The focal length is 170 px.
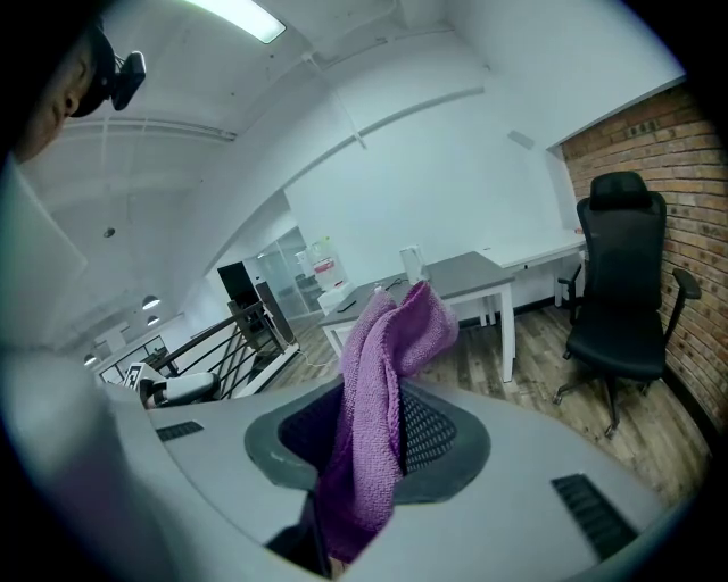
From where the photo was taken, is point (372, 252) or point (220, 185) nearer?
point (372, 252)

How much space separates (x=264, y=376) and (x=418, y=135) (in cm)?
329.1

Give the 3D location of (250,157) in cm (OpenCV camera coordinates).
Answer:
(-153.0, -178.8, 166.4)

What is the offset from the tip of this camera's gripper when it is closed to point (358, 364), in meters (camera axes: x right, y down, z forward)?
(0.002, -0.010, -0.007)

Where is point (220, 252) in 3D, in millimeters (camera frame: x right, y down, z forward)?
(-2691, -735, 2558)

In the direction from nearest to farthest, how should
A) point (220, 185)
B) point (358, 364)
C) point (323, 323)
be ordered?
point (358, 364)
point (323, 323)
point (220, 185)

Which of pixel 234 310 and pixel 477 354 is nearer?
pixel 477 354

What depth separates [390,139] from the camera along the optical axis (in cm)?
122.5

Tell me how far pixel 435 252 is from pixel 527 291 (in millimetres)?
994

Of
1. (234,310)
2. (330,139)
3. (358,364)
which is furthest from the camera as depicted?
(234,310)

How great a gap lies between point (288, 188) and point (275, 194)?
213 mm

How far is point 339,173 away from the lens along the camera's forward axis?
147.6 centimetres

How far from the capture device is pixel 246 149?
163.9 cm

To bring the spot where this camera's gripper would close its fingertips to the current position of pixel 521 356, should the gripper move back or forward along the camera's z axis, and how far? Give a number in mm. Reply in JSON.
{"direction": "forward", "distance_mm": 883}

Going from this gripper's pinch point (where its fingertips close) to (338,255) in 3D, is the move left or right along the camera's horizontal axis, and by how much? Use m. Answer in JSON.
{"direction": "left", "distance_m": 0.294}

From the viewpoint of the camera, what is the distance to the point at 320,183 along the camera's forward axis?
1.57 m

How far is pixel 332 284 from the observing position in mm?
1641

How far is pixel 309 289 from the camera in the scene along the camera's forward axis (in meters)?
3.54

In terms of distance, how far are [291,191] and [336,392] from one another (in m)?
2.19

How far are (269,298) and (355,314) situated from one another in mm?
2099

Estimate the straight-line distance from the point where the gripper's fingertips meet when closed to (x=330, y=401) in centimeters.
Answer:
2.8

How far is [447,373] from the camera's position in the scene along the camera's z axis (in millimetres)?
1210

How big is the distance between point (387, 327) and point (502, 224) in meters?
1.66

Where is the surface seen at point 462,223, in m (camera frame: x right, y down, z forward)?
(0.807, -0.590, 1.295)

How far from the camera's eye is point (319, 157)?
4.751 feet

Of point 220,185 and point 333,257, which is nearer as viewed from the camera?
point 333,257

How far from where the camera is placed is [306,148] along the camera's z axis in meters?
1.45
